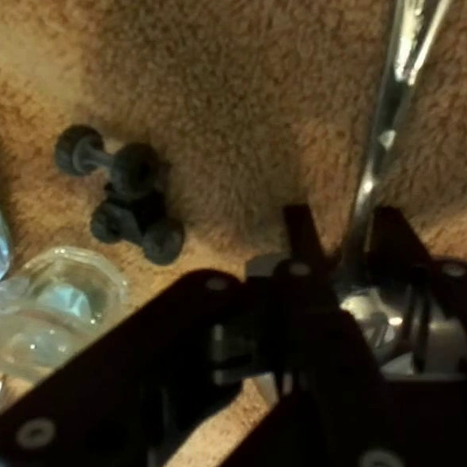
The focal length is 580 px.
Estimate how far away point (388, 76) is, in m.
0.148
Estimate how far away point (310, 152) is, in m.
0.158
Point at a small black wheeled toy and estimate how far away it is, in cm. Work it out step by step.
Pixel: (131, 218)
Edge pixels: (92, 127), (163, 265)
Span in the image = √((163 − 92)² + (265 − 127)²) = 155 px
Physical span ≈ 4.2 cm
Depth = focal length × physical span ÷ span in the image = 580 × 4.2 ÷ 155 = 15.7 cm
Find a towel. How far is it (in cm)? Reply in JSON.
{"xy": [170, 20], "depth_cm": 14.7}
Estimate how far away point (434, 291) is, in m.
0.120
